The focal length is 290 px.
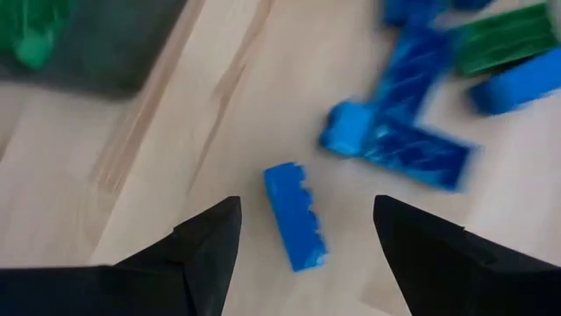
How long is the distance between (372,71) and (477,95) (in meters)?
0.072

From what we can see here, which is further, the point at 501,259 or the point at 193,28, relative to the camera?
the point at 193,28

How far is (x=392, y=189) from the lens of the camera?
0.198 metres

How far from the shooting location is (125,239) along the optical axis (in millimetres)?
203

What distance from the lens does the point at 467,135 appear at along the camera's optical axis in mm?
199

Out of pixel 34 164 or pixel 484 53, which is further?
pixel 34 164

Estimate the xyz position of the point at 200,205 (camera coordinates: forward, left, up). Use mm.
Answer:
(203, 58, -33)

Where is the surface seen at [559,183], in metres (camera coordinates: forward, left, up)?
(0.195, -0.193, -0.017)

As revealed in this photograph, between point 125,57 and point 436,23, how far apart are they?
225 millimetres

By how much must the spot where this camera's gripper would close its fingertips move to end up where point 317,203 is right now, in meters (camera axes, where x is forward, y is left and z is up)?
(0.090, -0.015, -0.012)

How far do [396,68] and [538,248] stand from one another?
0.158m

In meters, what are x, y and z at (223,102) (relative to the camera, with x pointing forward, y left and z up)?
(0.207, 0.042, 0.041)

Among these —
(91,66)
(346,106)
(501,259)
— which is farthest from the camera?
(91,66)

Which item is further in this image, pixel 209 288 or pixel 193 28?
pixel 193 28

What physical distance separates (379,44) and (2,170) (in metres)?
0.295

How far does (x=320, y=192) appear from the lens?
20.0cm

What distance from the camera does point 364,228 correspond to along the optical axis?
0.197 m

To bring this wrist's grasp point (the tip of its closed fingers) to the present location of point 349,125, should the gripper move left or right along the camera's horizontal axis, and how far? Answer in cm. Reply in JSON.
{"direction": "right", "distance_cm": 3.2}

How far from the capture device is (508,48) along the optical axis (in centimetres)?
18.2

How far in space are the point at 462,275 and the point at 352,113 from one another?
128 millimetres

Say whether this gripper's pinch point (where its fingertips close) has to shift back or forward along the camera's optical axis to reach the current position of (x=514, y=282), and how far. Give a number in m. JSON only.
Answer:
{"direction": "back", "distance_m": 0.058}

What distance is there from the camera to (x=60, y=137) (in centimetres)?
21.0

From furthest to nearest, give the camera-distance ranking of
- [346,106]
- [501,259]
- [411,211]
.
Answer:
[346,106] → [411,211] → [501,259]

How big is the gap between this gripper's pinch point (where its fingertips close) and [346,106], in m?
0.092

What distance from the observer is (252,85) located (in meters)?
0.206

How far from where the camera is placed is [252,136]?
0.204 m

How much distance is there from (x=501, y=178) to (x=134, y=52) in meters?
0.275
